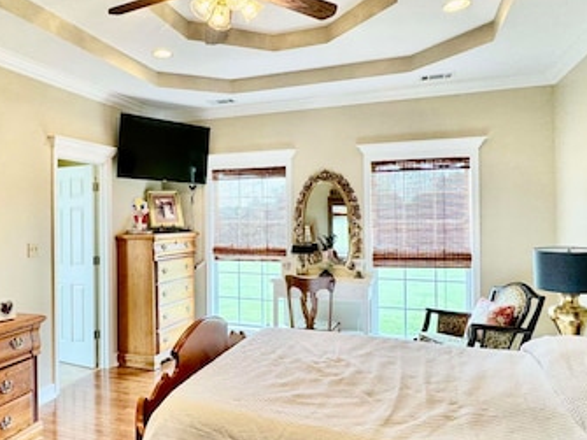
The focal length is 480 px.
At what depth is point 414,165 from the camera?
16.2 ft

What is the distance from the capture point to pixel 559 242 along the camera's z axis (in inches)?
181

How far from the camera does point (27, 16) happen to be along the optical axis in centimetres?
268

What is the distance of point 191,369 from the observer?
7.82ft

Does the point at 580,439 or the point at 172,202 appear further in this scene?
the point at 172,202

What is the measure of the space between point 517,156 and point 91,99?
12.8ft

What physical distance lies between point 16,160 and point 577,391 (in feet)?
11.8

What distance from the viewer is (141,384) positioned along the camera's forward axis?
4.18m

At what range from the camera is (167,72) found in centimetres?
433

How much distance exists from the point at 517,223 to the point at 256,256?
8.13 ft

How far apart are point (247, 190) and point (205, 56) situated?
1.84 m

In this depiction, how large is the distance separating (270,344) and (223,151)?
303 centimetres

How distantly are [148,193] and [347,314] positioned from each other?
248 cm

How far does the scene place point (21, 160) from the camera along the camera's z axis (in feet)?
11.2

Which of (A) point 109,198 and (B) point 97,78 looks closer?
(B) point 97,78

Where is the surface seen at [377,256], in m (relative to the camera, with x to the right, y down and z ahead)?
(0.77, 0.36, 5.02)

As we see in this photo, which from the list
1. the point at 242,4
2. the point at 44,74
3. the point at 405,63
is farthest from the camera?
the point at 405,63

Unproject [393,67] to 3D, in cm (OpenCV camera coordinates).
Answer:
(80, -131, 435)

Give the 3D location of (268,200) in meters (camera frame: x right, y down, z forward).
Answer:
(-0.32, -0.21, 5.35)

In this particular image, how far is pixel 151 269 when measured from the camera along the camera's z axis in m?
4.58

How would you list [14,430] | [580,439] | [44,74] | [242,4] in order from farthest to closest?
[44,74], [14,430], [242,4], [580,439]

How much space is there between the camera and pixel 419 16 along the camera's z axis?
3359 mm

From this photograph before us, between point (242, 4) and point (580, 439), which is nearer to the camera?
point (580, 439)
